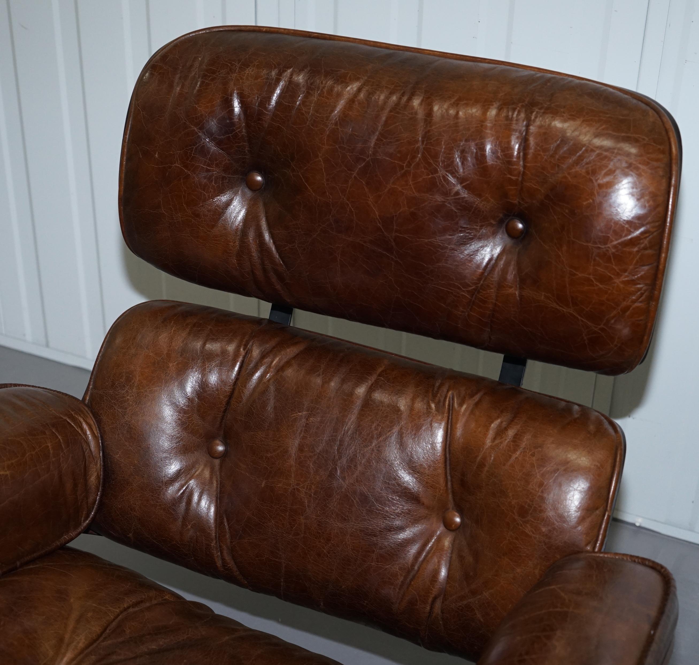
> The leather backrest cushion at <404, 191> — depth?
1252 millimeters.
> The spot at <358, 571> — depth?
1285 millimeters.
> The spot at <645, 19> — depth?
1651 millimeters.
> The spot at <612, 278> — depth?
1179 millimeters.
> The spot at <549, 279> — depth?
1207 millimeters.
